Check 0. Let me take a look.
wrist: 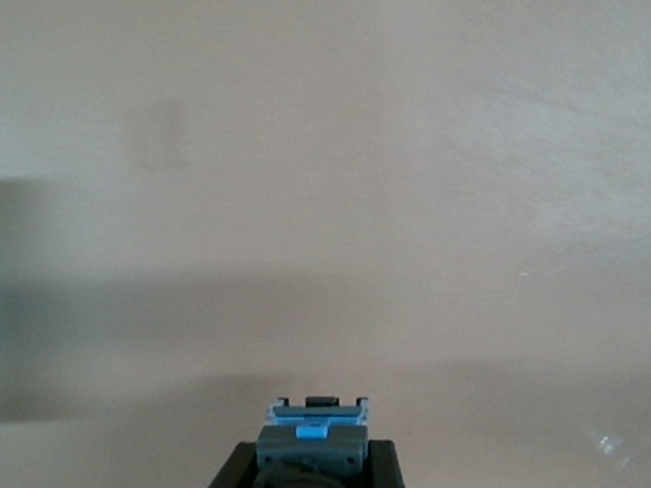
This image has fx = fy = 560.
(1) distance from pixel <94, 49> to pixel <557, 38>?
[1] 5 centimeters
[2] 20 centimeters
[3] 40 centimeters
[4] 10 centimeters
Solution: 2
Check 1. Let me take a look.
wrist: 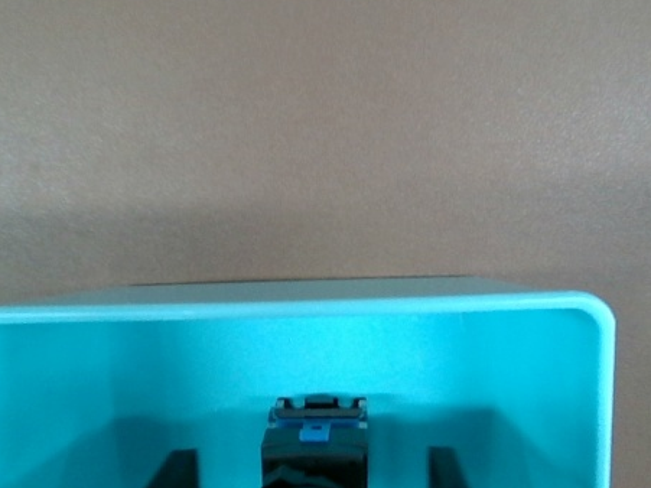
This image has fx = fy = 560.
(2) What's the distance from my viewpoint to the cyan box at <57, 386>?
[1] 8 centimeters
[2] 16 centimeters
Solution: 2
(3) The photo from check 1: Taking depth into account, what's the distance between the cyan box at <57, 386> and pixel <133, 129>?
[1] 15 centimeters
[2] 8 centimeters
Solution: 2
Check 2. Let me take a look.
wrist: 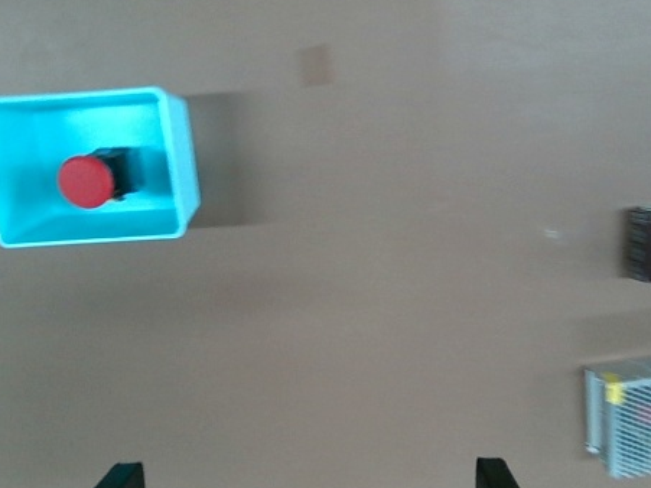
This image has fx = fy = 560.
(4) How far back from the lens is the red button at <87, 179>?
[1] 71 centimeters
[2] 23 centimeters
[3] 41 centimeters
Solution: 3
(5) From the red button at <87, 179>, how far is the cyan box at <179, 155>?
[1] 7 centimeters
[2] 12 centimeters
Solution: 1
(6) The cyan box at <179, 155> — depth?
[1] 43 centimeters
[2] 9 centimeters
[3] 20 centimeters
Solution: 1
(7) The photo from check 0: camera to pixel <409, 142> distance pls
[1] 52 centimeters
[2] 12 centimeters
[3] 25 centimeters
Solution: 3
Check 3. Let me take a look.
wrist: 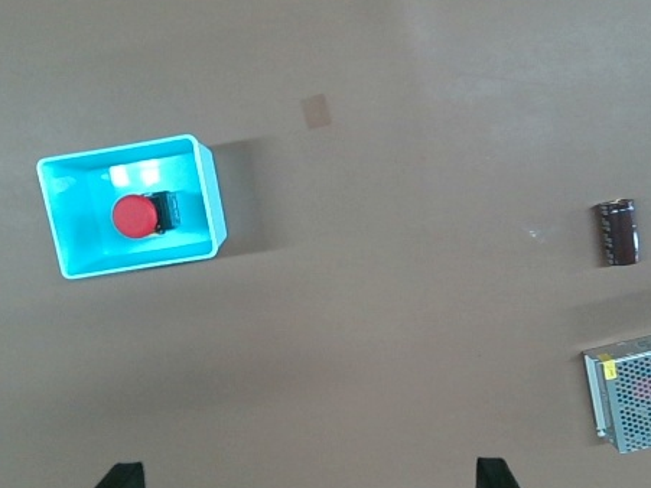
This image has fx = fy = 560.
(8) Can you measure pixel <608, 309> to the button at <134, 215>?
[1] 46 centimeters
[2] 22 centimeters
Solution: 1
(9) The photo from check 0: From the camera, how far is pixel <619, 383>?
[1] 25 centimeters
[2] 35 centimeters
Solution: 1
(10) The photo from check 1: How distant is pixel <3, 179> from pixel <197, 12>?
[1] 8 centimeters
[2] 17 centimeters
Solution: 1
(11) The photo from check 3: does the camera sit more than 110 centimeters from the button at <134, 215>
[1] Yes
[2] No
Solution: 2
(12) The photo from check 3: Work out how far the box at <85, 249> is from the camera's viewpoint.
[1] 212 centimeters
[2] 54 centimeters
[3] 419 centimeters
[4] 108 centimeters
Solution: 2
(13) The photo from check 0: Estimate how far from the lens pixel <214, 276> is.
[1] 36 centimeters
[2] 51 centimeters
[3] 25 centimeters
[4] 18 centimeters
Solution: 3
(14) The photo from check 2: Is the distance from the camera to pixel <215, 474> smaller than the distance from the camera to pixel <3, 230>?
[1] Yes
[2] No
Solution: 2
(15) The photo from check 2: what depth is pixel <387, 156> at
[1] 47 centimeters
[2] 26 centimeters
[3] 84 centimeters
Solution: 1
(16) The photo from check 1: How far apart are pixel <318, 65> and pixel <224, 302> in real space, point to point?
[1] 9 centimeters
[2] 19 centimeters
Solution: 1
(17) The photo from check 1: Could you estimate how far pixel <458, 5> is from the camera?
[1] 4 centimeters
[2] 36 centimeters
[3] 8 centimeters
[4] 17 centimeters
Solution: 4
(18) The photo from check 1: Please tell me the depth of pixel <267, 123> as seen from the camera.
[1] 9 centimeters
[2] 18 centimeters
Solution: 2
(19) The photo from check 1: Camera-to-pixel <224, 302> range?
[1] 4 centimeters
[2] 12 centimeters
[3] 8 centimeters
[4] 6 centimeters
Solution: 2
